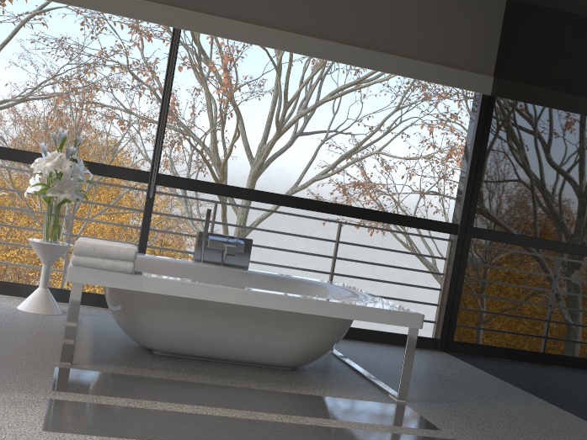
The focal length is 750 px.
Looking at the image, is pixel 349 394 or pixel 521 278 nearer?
pixel 349 394

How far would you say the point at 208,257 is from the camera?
17.2 feet

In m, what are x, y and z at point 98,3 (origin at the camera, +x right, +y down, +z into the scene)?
(-1.44, -1.59, 5.45)

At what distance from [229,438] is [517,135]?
375 cm

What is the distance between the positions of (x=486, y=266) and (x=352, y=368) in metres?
1.62

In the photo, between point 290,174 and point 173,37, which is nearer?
point 173,37

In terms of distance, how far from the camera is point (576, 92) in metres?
5.19

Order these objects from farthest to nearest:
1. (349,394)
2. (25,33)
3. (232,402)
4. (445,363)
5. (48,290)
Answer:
(25,33)
(445,363)
(48,290)
(349,394)
(232,402)

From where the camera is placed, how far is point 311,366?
4.76 m

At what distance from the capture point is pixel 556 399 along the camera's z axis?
4.85m

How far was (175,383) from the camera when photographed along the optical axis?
3731mm

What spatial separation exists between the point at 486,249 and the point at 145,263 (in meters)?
2.72

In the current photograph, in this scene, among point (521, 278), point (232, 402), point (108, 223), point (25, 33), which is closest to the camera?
point (232, 402)

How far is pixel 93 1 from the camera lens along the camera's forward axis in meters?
5.44

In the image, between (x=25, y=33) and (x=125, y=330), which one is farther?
(x=25, y=33)

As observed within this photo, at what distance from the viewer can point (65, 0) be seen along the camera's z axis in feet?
17.7

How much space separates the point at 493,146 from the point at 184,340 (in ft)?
10.5

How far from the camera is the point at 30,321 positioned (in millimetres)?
4623

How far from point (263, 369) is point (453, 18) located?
344 cm

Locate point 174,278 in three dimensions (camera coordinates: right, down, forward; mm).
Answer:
(-621, 308, 3874)

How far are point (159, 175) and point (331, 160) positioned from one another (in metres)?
2.62

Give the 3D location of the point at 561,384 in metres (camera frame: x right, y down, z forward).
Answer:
(1.70, 1.05, 4.83)

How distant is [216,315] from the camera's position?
4134 millimetres
